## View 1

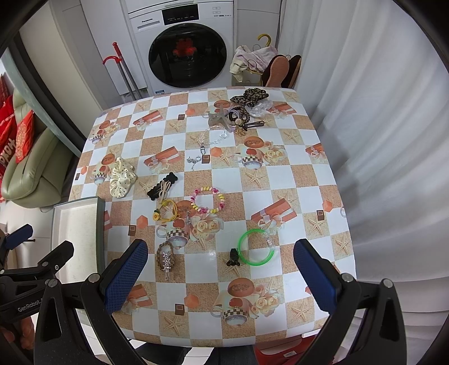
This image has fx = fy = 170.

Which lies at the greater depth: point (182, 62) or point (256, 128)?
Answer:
Point (182, 62).
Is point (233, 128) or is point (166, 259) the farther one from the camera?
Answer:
Point (233, 128).
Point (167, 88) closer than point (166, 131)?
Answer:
No.
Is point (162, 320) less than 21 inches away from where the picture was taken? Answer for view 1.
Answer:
Yes.
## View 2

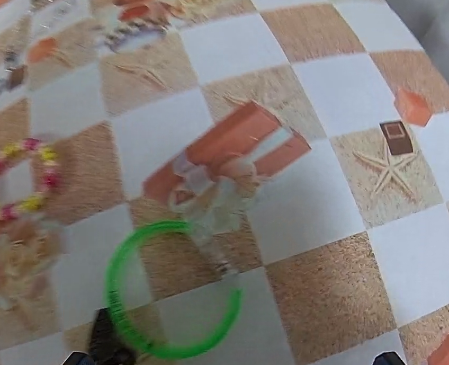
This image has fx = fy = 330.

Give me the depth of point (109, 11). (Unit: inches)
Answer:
10.2 inches.
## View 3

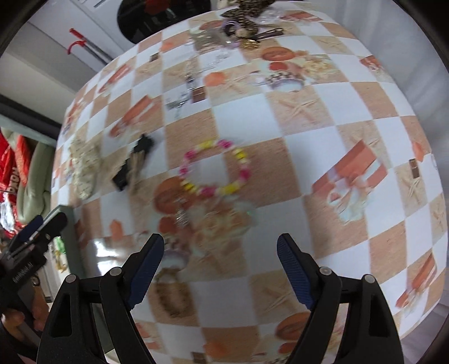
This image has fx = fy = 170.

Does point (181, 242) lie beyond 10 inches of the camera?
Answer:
No.
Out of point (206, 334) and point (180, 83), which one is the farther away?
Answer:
Point (180, 83).
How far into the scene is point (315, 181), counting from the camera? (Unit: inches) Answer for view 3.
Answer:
5.9 inches.
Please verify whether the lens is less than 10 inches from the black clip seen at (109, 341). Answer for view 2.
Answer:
Yes.
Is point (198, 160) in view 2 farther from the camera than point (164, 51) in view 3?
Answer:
No.
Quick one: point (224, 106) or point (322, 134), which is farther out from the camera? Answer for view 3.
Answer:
Point (224, 106).
